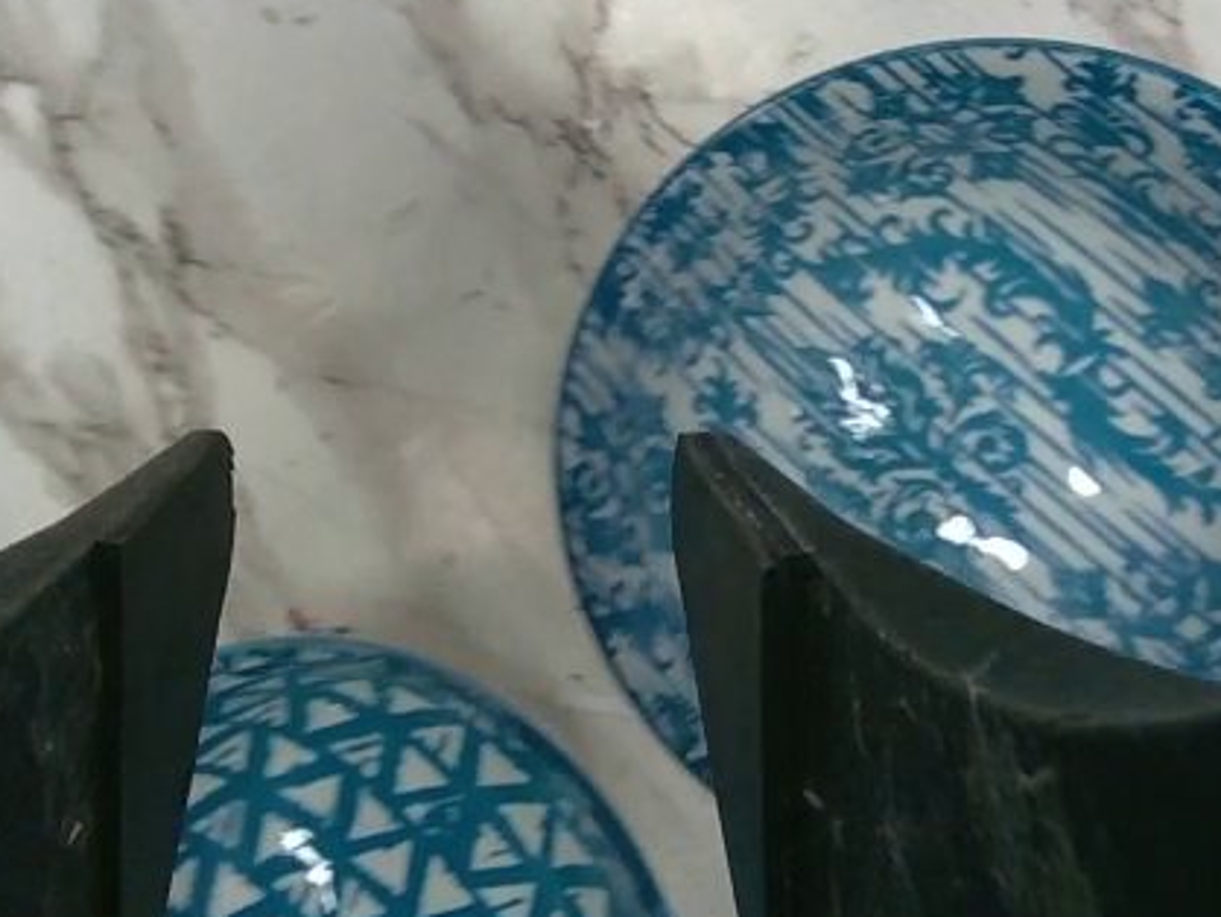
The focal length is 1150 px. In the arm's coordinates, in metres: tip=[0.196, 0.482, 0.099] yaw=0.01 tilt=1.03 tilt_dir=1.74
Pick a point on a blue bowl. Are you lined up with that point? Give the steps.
Blue bowl: at (1035, 299)
Going straight down, the gripper lands at: (573, 455)
Gap right in the image ~ 0.084 m
Gap up in the image ~ 0.025 m
Image right, in the arm's axes = (cos(yaw), sin(yaw)) = (cos(0.01), sin(0.01)) = (1.000, 0.010)
Image up, in the arm's axes = (-sin(yaw), cos(yaw)) = (-0.010, 1.000)
Move = gap right * image right + gap up * image up = 0.084 * (1.000, 0.010) + 0.025 * (-0.010, 1.000) = (0.084, 0.026) m
Target = tip + move = (0.196, 0.482) + (0.084, 0.026) = (0.280, 0.508) m
Length of the move = sqrt(0.084**2 + 0.026**2) = 0.088 m
Lined up (within 0.02 m)? 0.088 >= 0.02, so no
